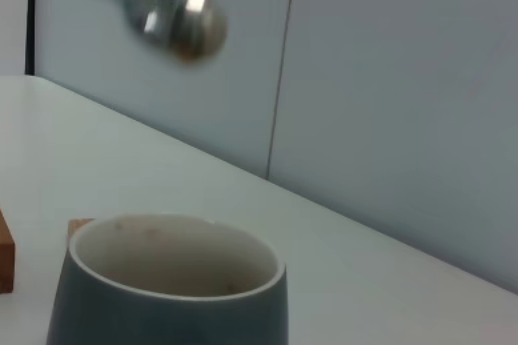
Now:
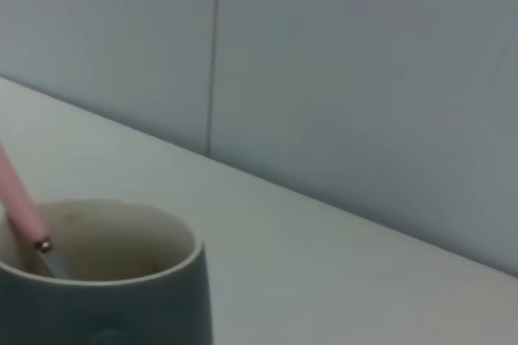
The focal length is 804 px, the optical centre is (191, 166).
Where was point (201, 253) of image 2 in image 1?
[283, 277]
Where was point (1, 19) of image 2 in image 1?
[71, 32]
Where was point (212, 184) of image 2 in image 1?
[273, 209]
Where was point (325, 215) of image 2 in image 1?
[388, 248]
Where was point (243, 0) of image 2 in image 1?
[316, 28]
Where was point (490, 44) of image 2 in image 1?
out of view
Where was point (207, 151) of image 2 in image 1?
[266, 175]
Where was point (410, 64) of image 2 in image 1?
[487, 102]
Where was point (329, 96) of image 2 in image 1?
[399, 129]
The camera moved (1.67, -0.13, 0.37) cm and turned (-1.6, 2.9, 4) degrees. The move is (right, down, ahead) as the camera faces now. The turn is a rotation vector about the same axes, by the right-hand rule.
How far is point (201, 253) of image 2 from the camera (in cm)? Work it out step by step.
Same point in image 1: (283, 277)
Lens distortion: small
Without the rotation = (283, 277) rotated by (1.6, -2.9, -4) degrees = (248, 249)
Shift in x = 248 - 201 = 47 px
Pixels from centre = 248 - 191 = 57 px
Depth = (focal length * move right - pixels from centre * move ahead) / shift = (804 * 1.67 - 57 * 0.37) / 47 = (1342.68 - 21.09) / 47 = 1321.59 / 47 = 28.1 cm
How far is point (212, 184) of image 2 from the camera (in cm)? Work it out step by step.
Same point in image 1: (273, 209)
Lens distortion: small
Without the rotation = (273, 209) rotated by (1.6, -2.9, -4) degrees = (234, 182)
Shift in x = 234 - 212 = 22 px
Pixels from centre = 234 - 191 = 43 px
Depth = (focal length * move right - pixels from centre * move ahead) / shift = (804 * 1.67 - 43 * 0.37) / 22 = (1342.68 - 15.91) / 22 = 1326.77 / 22 = 60.3 cm
